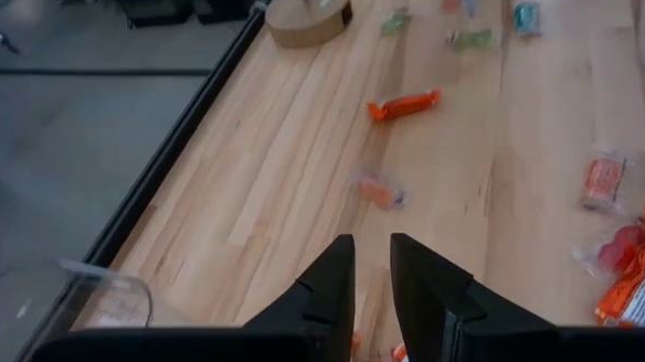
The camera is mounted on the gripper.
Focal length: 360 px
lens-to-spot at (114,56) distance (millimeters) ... 2568
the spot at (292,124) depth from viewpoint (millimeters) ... 462
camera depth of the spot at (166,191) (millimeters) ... 452
